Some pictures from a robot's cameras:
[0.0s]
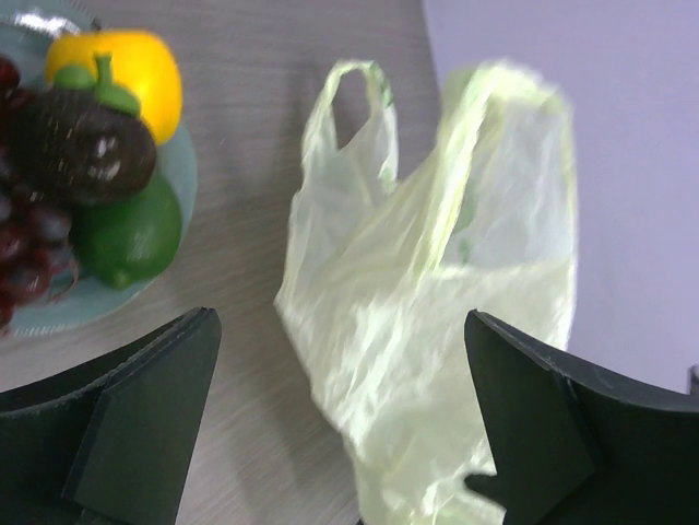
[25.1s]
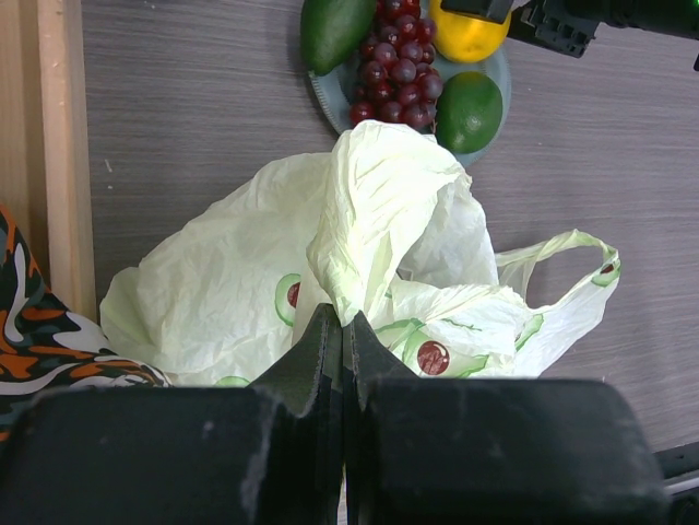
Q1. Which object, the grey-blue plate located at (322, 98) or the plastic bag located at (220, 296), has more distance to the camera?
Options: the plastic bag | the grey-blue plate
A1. the grey-blue plate

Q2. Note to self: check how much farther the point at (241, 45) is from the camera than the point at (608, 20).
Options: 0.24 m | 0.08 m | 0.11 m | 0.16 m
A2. 0.08 m

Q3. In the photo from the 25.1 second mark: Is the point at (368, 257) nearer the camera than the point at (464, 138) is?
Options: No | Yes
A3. Yes

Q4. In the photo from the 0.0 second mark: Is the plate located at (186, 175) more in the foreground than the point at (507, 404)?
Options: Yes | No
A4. No

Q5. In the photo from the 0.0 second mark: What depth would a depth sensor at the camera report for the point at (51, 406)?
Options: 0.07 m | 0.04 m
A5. 0.07 m

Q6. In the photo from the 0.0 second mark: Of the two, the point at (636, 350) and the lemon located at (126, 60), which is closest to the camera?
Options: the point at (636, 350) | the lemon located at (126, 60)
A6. the lemon located at (126, 60)

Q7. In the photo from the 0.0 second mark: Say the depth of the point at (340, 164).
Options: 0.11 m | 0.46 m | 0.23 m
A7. 0.46 m

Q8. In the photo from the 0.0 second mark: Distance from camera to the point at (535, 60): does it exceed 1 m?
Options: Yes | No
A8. No

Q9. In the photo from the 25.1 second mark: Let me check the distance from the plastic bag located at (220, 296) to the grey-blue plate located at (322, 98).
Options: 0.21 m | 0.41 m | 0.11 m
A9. 0.21 m

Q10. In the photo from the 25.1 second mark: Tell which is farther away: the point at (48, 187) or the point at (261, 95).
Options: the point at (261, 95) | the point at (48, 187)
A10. the point at (261, 95)

